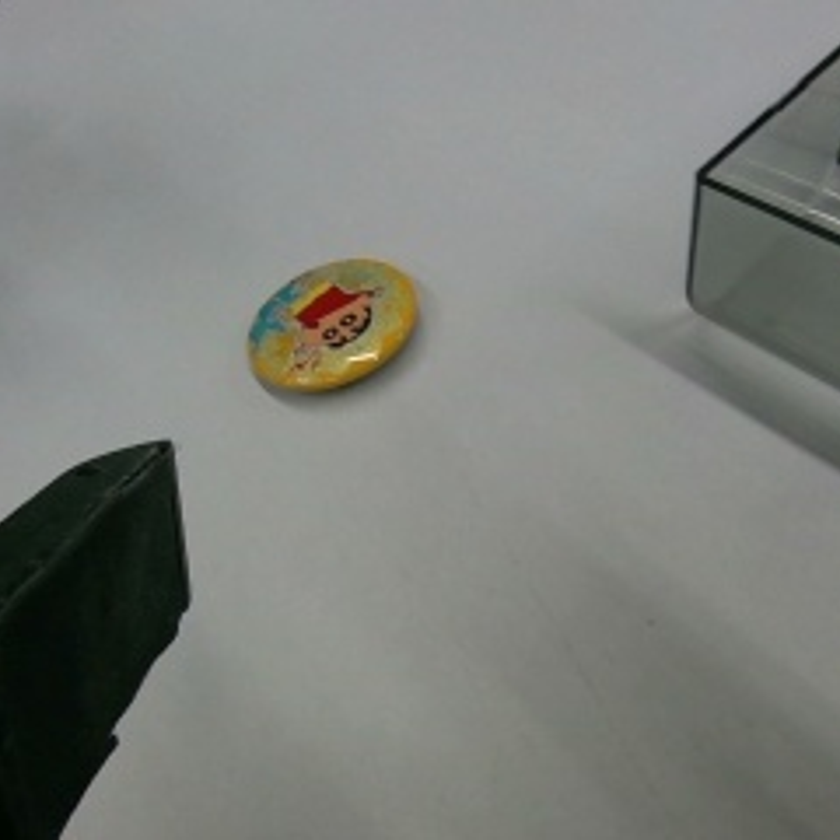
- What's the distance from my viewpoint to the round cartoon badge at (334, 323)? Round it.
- 18 cm
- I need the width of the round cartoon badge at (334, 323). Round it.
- 4 cm
